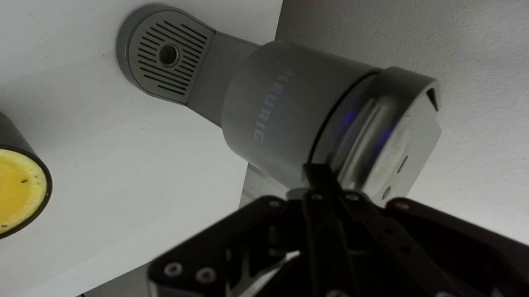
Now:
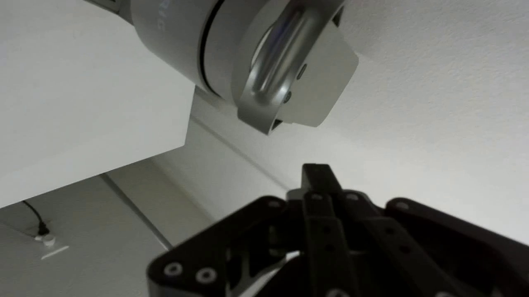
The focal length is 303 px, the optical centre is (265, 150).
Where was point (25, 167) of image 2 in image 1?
[85, 261]
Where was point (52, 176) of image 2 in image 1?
[109, 267]
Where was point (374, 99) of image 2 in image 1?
[440, 165]
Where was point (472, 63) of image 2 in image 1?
out of view
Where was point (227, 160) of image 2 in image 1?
hidden
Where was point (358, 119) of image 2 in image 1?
[423, 187]
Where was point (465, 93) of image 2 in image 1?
out of view
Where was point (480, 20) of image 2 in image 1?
out of view
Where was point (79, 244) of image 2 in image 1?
out of view
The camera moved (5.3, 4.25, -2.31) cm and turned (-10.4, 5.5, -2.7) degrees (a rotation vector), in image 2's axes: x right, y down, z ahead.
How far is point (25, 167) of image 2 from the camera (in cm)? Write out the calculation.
In image 1: (85, 261)
Lens distortion: small
Corrected for the turn = (85, 261) rotated by (10.4, -5.5, 2.7) degrees = (49, 198)
Shift in y = 198 - 167 = 31 px
Pixels from centre = 198 - 150 = 48 px
Depth = (focal length · move down - pixels from centre · move ahead) / shift = (303 · 4.25 - 48 · (-2.31)) / 31 = (1287.75 - (-110.88)) / 31 = 1398.63 / 31 = 45.1 cm
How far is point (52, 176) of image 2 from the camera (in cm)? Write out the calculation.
In image 1: (109, 267)
Lens distortion: small
Corrected for the turn = (109, 267) rotated by (10.4, -5.5, 2.7) degrees = (75, 204)
Shift in y = 204 - 176 = 28 px
Pixels from centre = 204 - 150 = 54 px
Depth = (focal length · move down - pixels from centre · move ahead) / shift = (303 · 4.25 - 54 · (-2.31)) / 28 = (1287.75 - (-124.74)) / 28 = 1412.49 / 28 = 50.4 cm
